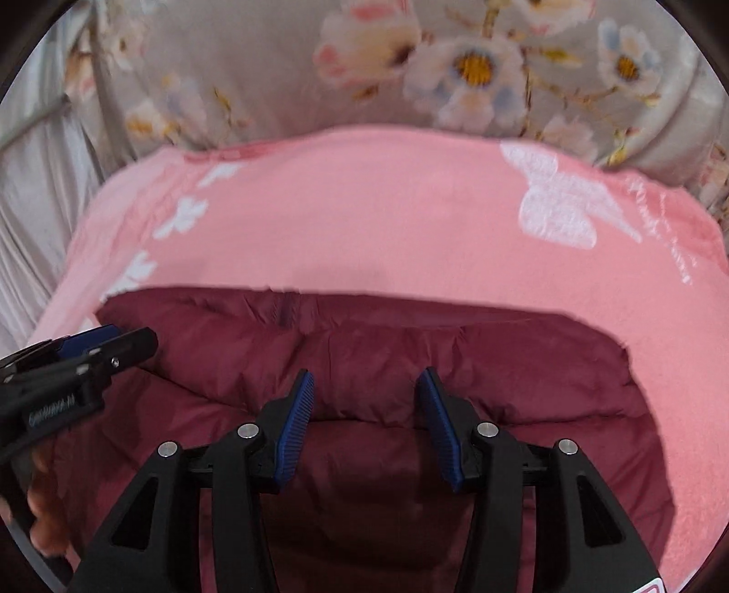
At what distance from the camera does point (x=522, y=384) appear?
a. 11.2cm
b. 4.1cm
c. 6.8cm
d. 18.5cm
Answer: a.
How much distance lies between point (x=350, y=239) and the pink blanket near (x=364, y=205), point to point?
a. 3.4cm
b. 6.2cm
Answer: b.
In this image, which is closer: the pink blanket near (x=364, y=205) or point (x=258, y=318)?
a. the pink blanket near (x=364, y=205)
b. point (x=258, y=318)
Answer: b.
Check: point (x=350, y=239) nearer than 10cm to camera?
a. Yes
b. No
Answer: b.
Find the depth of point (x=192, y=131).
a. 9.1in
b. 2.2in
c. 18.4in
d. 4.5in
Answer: c.
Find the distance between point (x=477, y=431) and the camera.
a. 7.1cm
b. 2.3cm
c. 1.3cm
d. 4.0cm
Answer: a.
